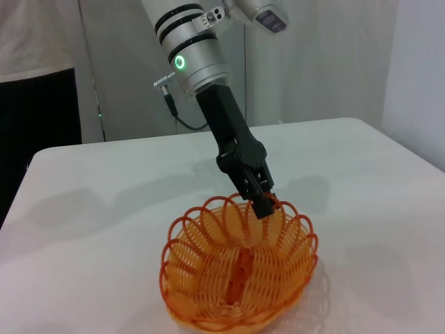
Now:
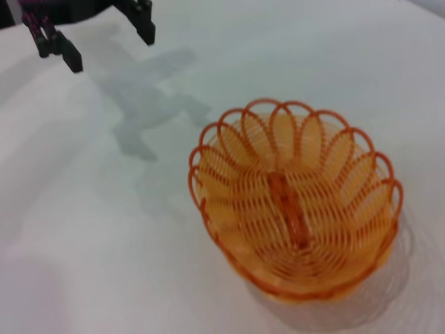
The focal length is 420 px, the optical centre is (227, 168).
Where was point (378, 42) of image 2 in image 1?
[427, 223]
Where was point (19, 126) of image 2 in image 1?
[55, 247]
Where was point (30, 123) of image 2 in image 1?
[67, 245]
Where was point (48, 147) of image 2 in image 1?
[76, 275]
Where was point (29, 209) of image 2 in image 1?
out of view
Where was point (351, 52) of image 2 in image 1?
[398, 229]
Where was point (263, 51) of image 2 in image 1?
[308, 210]
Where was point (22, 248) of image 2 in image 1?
out of view
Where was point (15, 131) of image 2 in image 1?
[50, 251]
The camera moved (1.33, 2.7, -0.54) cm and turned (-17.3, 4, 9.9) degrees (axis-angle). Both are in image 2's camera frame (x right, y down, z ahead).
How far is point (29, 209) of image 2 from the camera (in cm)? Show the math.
In image 1: out of view, so can't triangulate
Depth by eye: about 38.8 cm
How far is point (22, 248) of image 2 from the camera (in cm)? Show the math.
In image 1: out of view, so can't triangulate
Depth by eye: about 35.5 cm
